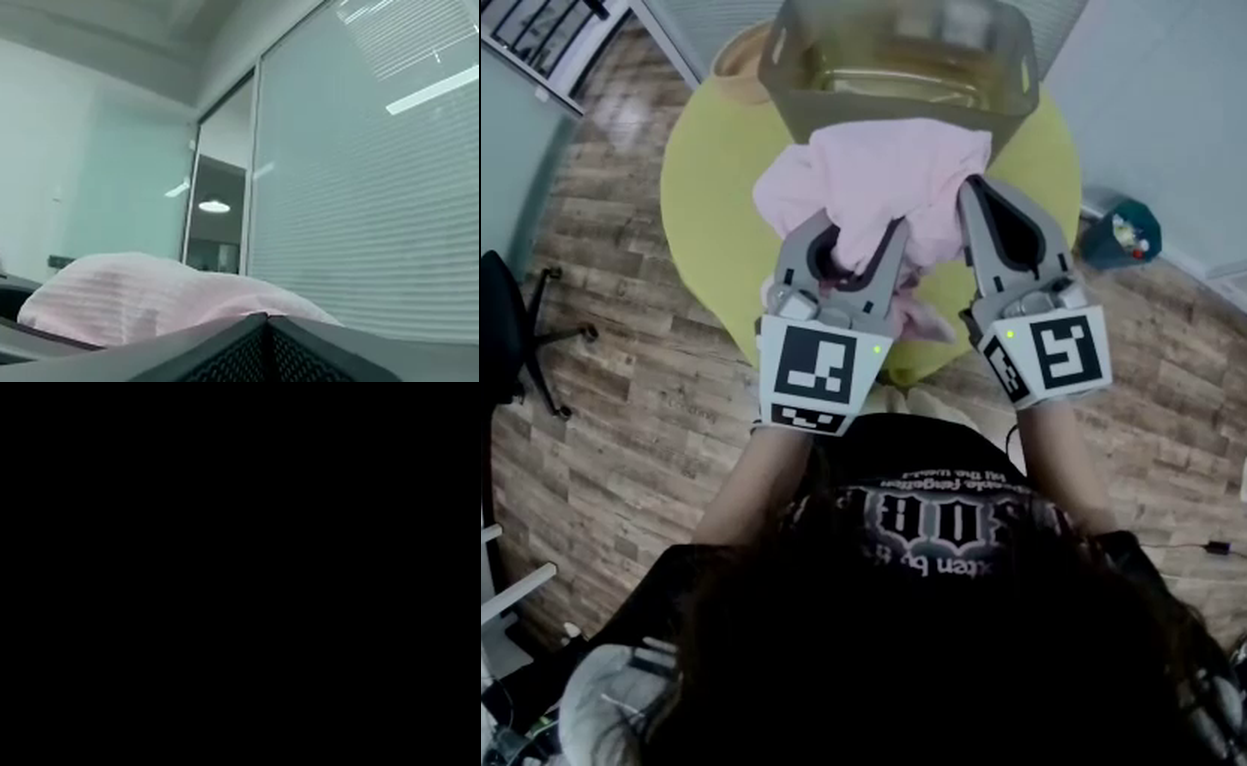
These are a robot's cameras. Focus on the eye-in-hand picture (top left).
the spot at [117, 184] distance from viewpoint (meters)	1.761
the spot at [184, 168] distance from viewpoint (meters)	2.016
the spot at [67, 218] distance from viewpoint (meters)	1.558
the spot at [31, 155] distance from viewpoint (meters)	1.507
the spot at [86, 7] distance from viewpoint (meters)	1.950
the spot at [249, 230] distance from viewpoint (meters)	1.163
